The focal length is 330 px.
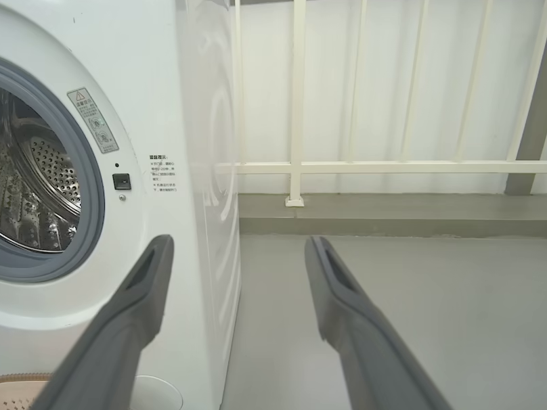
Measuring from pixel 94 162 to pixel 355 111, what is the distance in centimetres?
111.1

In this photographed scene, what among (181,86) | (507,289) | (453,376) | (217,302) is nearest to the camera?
(181,86)

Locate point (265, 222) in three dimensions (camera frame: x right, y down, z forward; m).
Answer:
(-0.034, 0.068, 1.331)

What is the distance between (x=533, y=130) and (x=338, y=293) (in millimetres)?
1702

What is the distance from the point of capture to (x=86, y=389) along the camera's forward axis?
57mm

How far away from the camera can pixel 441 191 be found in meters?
1.562

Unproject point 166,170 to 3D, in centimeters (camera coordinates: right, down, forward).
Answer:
(-13.2, -4.3, 39.9)

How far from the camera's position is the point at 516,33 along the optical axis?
51.05 inches

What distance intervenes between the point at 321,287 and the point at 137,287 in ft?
0.165

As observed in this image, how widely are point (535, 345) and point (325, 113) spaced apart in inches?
38.82

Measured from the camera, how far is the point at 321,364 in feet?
2.450

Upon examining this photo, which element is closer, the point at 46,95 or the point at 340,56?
the point at 46,95

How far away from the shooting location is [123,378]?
66mm

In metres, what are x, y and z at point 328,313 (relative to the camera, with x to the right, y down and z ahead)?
(0.014, 0.028, 0.088)

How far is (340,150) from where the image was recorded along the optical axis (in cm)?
144.3

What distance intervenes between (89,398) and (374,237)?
4.409 feet

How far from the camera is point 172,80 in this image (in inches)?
14.26

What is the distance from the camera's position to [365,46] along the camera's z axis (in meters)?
1.299

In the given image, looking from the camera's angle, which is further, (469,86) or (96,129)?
(469,86)

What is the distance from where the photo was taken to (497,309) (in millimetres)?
937

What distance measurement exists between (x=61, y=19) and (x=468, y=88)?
1.305 m

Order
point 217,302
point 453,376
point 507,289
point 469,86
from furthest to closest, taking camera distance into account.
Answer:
1. point 469,86
2. point 507,289
3. point 453,376
4. point 217,302

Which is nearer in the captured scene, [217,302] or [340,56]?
[217,302]
